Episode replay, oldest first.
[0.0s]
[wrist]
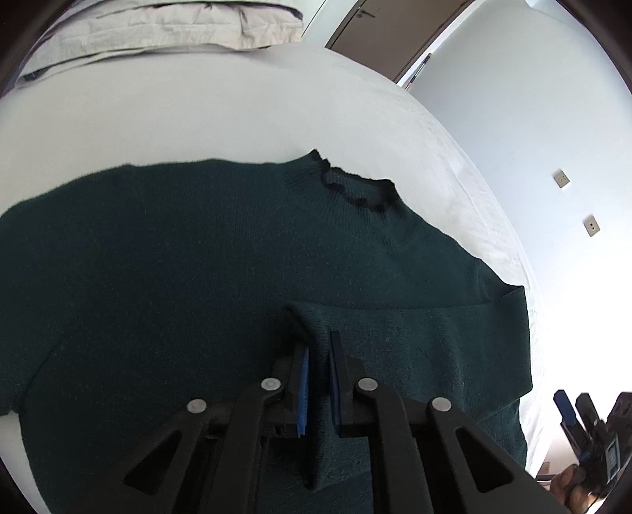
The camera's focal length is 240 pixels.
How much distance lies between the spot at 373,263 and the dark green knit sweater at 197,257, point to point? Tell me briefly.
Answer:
13.2 centimeters
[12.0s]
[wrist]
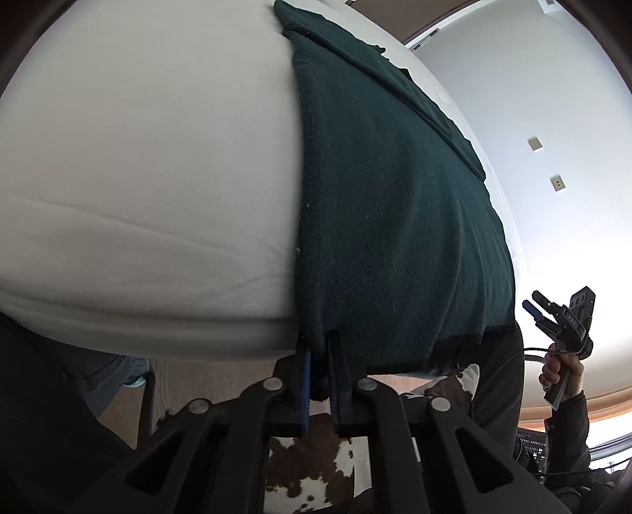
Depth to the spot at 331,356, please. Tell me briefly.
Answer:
About 9.5 centimeters from the camera.
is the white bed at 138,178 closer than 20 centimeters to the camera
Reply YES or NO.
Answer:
YES
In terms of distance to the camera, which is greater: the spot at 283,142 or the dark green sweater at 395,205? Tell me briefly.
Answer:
The dark green sweater at 395,205 is further.
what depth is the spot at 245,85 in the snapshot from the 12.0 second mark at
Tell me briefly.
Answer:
Somewhere near 11.6 centimeters.
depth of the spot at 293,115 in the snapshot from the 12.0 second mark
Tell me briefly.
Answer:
Its depth is about 12.7 centimeters.
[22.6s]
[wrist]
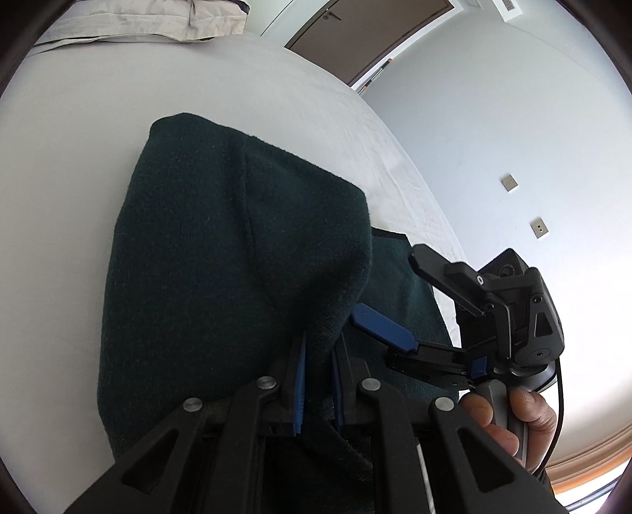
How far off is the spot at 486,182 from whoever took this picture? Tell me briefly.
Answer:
The camera is 114.2 centimeters from the spot at 486,182.
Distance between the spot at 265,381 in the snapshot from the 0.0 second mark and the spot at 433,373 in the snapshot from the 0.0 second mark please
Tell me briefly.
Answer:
Estimated: 13.6 centimeters.
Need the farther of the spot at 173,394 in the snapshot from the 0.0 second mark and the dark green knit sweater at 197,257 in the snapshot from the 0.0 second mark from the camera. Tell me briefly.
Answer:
Farther: the dark green knit sweater at 197,257 in the snapshot from the 0.0 second mark
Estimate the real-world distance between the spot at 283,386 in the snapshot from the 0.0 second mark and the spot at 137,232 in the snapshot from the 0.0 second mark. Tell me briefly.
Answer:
It comes to 11.8 centimeters.
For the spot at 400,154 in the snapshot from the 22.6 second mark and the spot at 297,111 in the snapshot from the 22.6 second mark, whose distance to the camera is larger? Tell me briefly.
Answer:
The spot at 400,154 in the snapshot from the 22.6 second mark.
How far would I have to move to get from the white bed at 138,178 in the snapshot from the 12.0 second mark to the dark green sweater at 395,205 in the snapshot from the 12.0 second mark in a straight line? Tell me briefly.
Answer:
About 14.0 centimeters, straight-line.
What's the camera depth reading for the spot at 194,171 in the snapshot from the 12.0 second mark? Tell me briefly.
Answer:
The depth is 9.1 centimeters.
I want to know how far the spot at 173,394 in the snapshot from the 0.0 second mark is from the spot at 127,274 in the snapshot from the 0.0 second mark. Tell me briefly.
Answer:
Best guess: 6.7 centimeters.
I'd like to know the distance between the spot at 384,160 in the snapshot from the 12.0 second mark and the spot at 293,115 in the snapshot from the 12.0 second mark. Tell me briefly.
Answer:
Around 6.9 centimeters, point to point.
